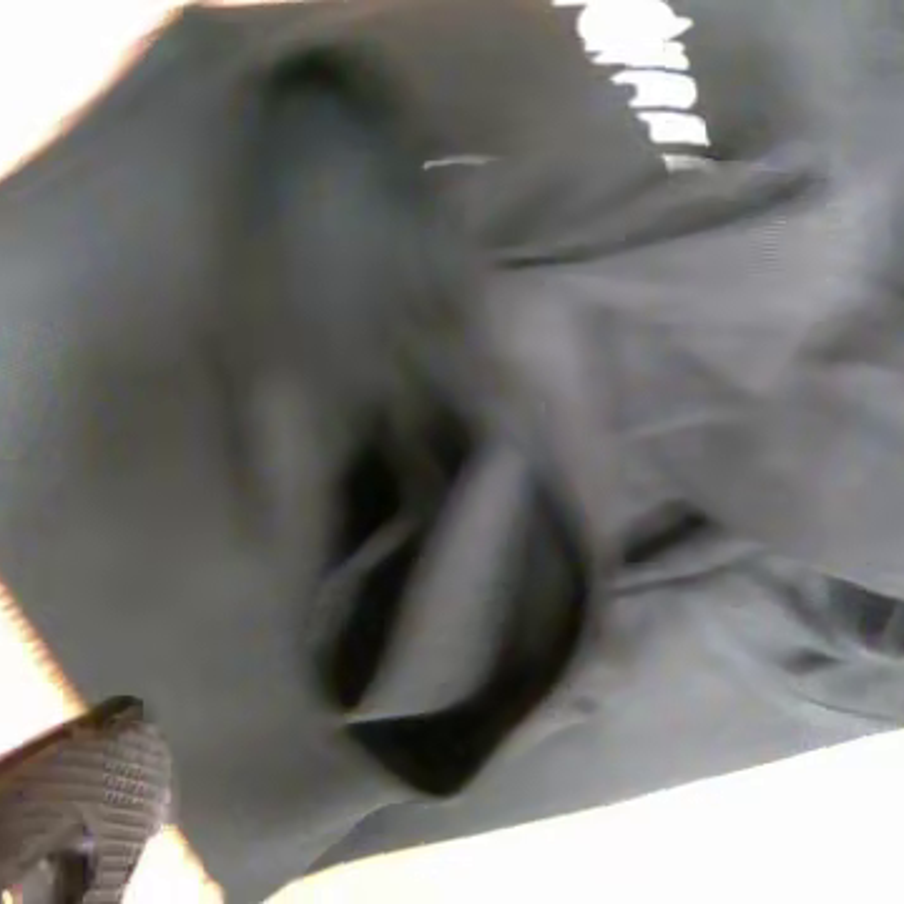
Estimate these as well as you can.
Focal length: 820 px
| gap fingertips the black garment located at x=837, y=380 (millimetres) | 134 |
